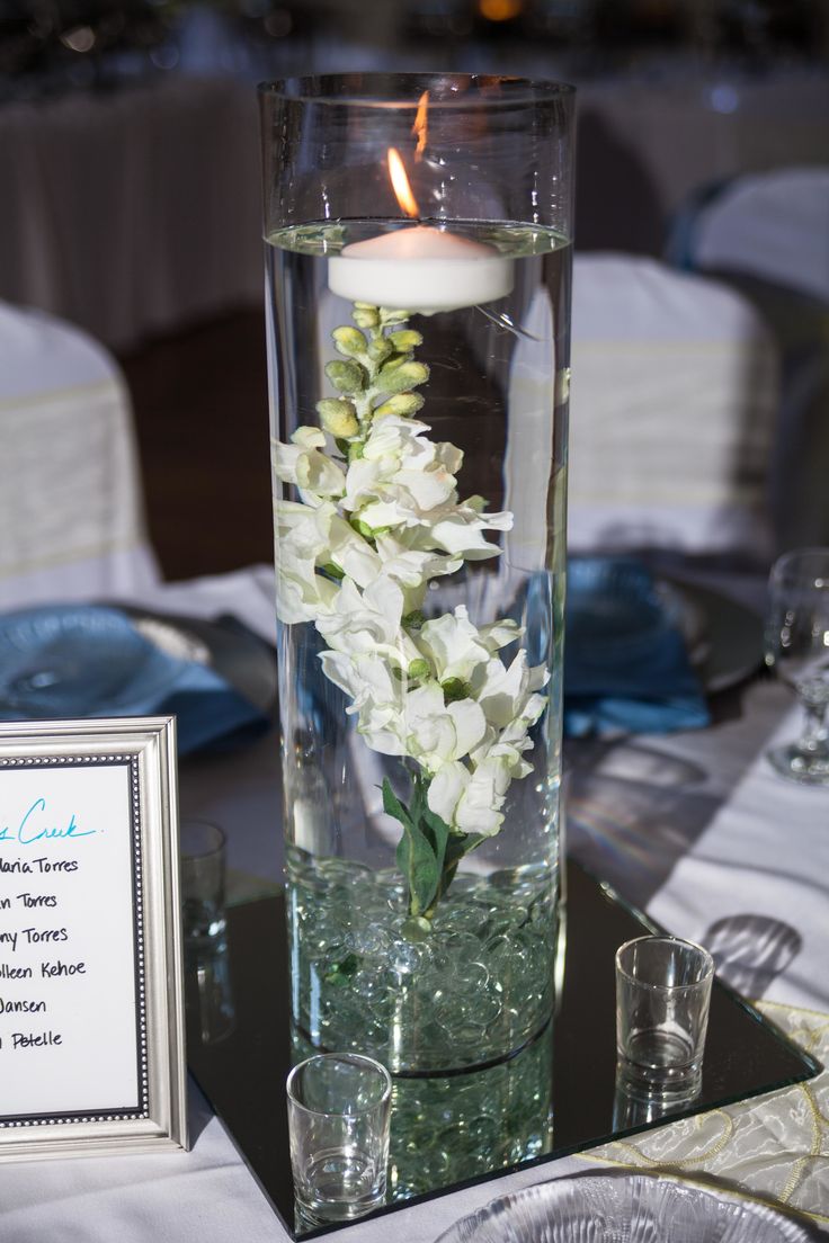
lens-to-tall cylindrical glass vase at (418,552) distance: 34.5 in
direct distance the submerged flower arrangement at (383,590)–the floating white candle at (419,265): 5.3 in
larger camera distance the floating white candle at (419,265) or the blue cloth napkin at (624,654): the blue cloth napkin
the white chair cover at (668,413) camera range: 88.6 in
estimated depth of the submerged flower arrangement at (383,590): 34.5 in
